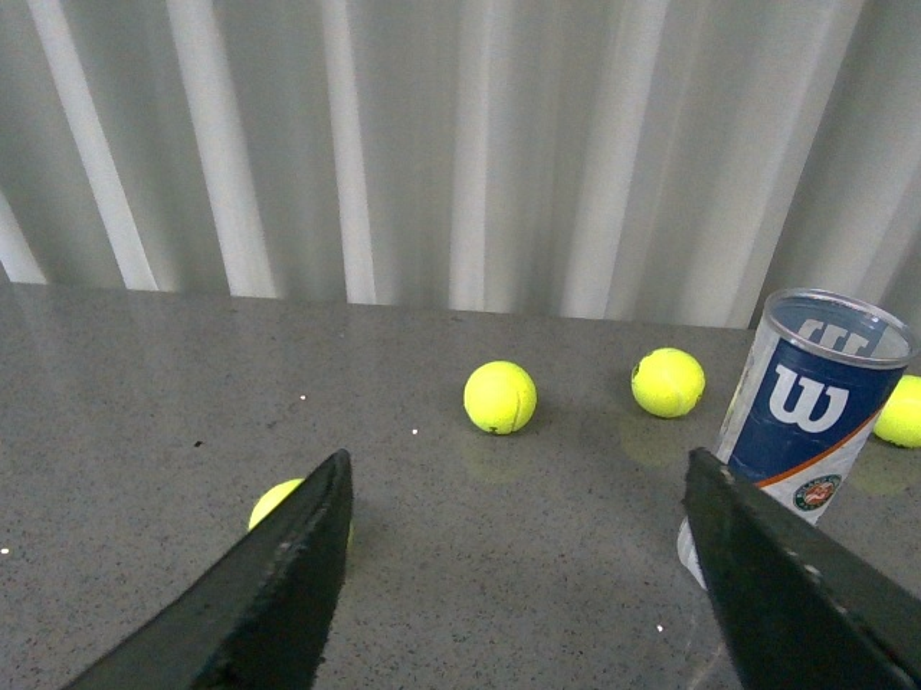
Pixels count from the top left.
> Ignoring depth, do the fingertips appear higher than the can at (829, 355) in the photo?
No
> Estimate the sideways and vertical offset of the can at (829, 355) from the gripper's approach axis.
Right by 17.3 centimetres, down by 7.2 centimetres
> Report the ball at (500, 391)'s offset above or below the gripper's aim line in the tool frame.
Down by 21.4 centimetres
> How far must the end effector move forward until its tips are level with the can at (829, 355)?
16.4 centimetres
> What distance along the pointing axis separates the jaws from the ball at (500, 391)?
34.5 centimetres
